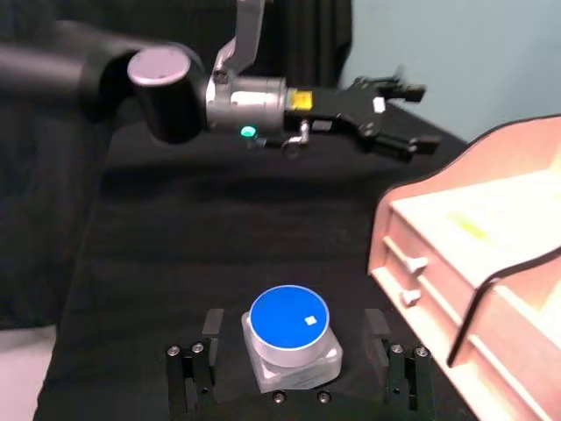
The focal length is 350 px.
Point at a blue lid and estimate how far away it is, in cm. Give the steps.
Pixel: (289, 315)
Edge pixels: (250, 324), (327, 309)
Size in the image = √((327 − 250)² + (324 − 309)²) = 78 px
Actual size ≈ 5.3 cm
Depth = focal length × actual size / size in the image = 350 × 5.3 / 78 = 23.8 cm
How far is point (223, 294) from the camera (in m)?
0.324
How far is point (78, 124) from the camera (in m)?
0.760
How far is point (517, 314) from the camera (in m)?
0.189
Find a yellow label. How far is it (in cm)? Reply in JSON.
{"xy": [301, 101], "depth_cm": 33.9}
